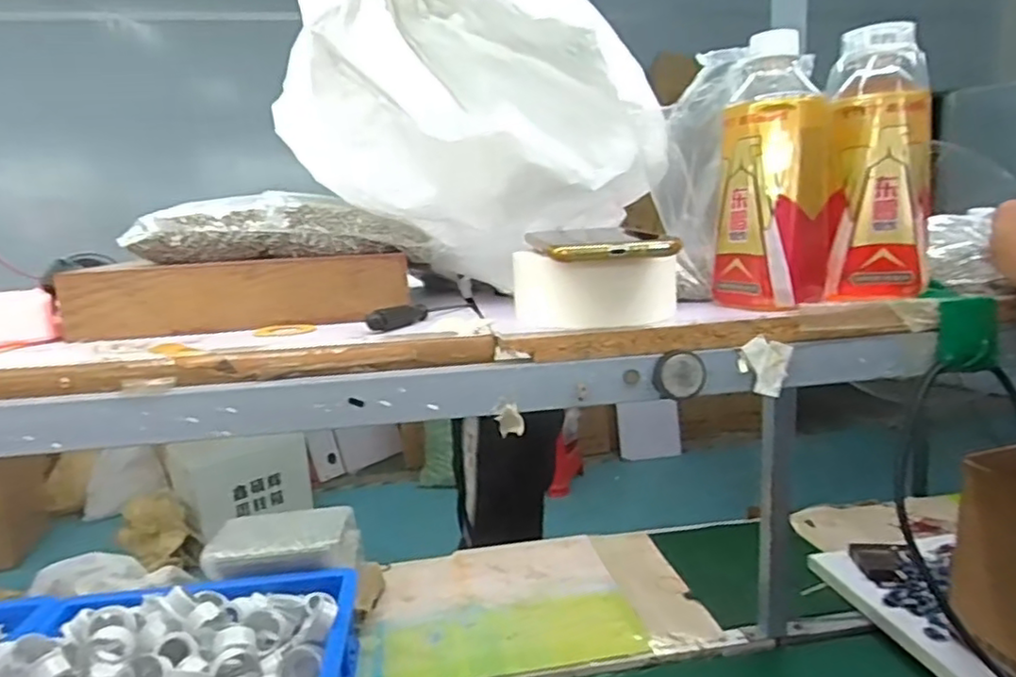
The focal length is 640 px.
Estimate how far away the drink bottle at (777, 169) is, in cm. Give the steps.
Opposite edges: (786, 29), (766, 310)
Real span ≈ 19.5 cm
Span in the image = √((786 - 766)² + (310 - 29)²) = 282 px
Distance from the camera = focal length · real span / span in the image = 640 · 19.5 / 282 = 44.3 cm
